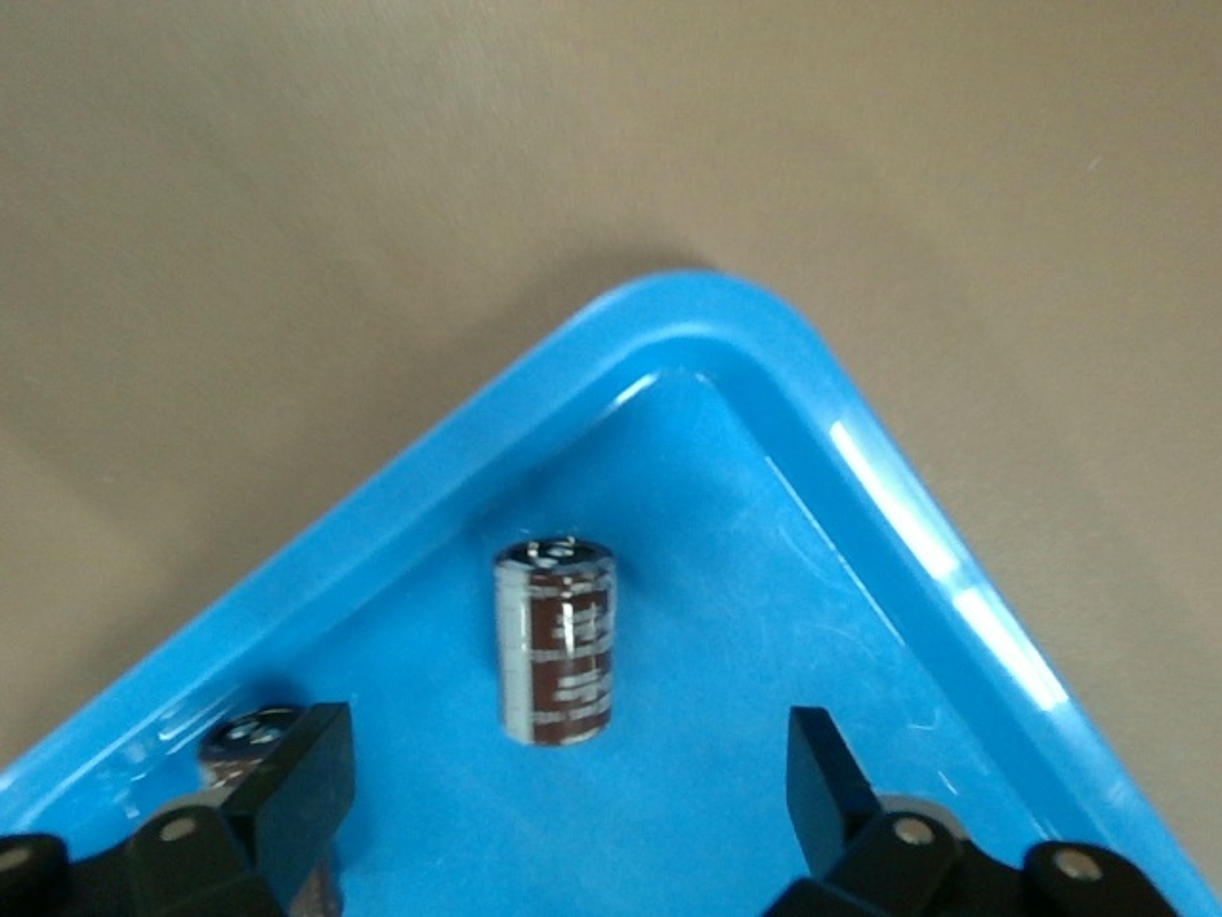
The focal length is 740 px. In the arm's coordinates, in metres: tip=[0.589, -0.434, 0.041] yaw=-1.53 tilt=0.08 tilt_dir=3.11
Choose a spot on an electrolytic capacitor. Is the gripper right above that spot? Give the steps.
Electrolytic capacitor: pixel (554, 581)
Where the gripper would land: (577, 690)
Error right in the picture ≈ -0.005 m
Error up in the picture ≈ 0.031 m
Picture right, in the arm's axes = (cos(yaw), sin(yaw)) = (cos(-1.53), sin(-1.53)) = (0.041, -0.999)
Picture up, in the arm's axes = (-sin(yaw), cos(yaw)) = (0.999, 0.041)
Move = error right × picture right + error up × picture up = -0.005 × (0.041, -0.999) + 0.031 × (0.999, 0.041) = (0.031, 0.006) m
Goal = tip + move = (0.589, -0.434) + (0.031, 0.006) = (0.620, -0.428) m
Distance to move = √(0.031² + 0.006²) = 0.032 m
Lined up (within 0.02 m)? 0.032 ≥ 0.02, so no
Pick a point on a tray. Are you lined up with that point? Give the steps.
Tray: pixel (684, 428)
Where the gripper would land: (577, 690)
Error right in the picture ≈ 0.029 m
Error up in the picture ≈ 0.066 m
Picture right, in the arm's axes = (cos(yaw), sin(yaw)) = (cos(-1.53), sin(-1.53)) = (0.041, -0.999)
Picture up, in the arm's axes = (-sin(yaw), cos(yaw)) = (0.999, 0.041)
Move = error right × picture right + error up × picture up = 0.029 × (0.041, -0.999) + 0.066 × (0.999, 0.041) = (0.067, -0.026) m
Goal = tip + move = (0.589, -0.434) + (0.067, -0.026) = (0.656, -0.460) m
Distance to move = √(0.067² + (-0.026)²) = 0.072 m
Lined up (within 0.02 m)? 0.072 ≥ 0.02, so no
